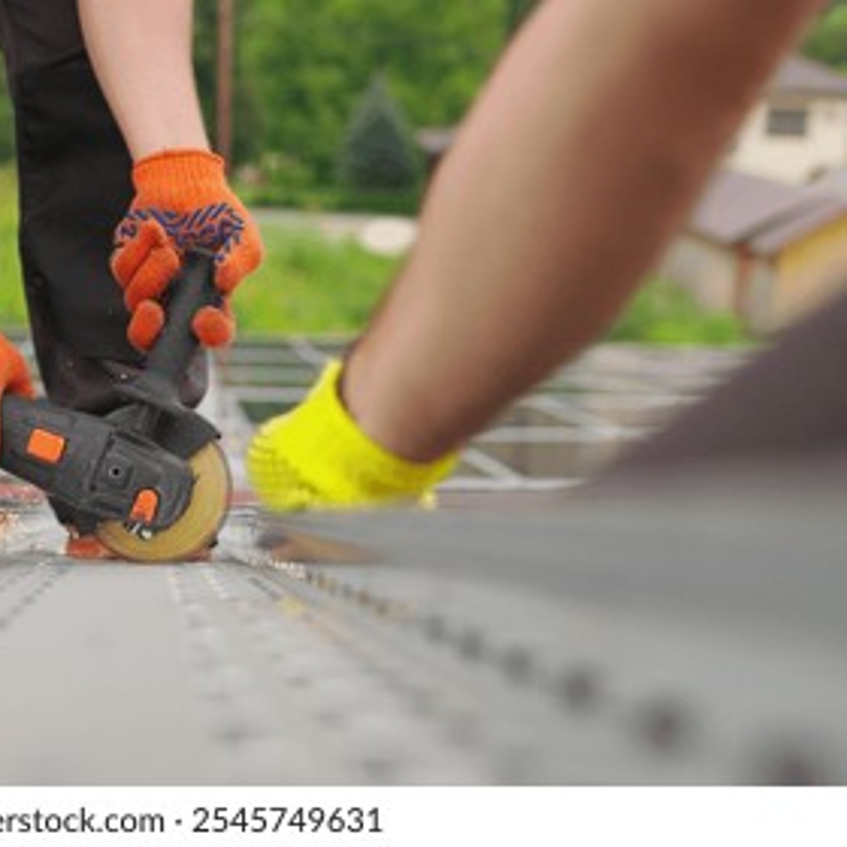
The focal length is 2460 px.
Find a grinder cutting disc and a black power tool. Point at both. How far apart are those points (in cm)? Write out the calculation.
Grinder cutting disc: pixel (189, 521), depth: about 181.5 cm
Black power tool: pixel (40, 440), depth: about 175.6 cm
Difference in the image plane: about 12.3 cm
Depth difference = 181.5 - 175.6 = 5.9 cm
Distance = sqrt(difference in the image plane^2 + depth difference^2) = sqrt(12.3^2 + 5.9^2) = 13.6 cm
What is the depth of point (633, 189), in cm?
109.0
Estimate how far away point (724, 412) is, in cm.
110.0
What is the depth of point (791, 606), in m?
0.968
